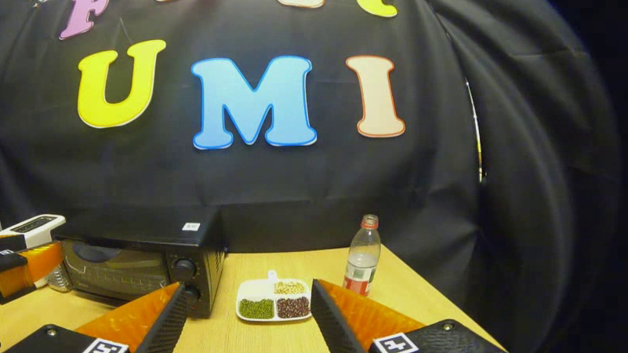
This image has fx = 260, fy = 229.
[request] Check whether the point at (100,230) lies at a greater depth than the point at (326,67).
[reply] No
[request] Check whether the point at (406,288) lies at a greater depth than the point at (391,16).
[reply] No
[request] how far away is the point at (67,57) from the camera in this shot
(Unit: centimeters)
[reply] 50.7 cm
